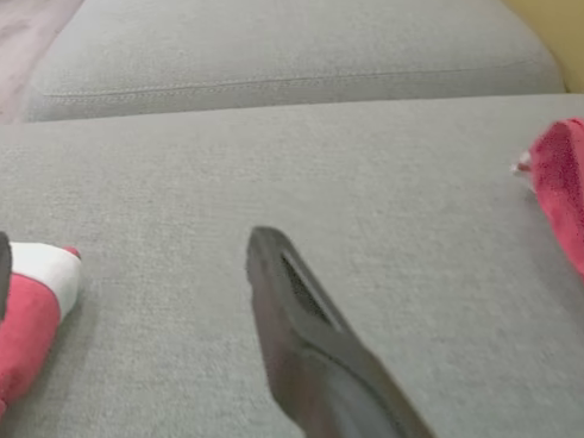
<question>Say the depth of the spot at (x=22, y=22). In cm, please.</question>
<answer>194.2 centimeters</answer>
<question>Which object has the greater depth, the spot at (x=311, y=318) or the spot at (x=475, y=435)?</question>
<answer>The spot at (x=475, y=435)</answer>
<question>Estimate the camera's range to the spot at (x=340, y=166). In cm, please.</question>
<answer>35.7 centimeters</answer>
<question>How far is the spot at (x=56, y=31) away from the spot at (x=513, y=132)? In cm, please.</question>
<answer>180.8 centimeters</answer>
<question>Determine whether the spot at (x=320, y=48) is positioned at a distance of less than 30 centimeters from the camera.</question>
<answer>No</answer>
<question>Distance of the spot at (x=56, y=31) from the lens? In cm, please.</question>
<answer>184.9 centimeters</answer>
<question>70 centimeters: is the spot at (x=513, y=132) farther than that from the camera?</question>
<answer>No</answer>
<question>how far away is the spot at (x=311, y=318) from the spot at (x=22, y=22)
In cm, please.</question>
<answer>220.8 centimeters</answer>
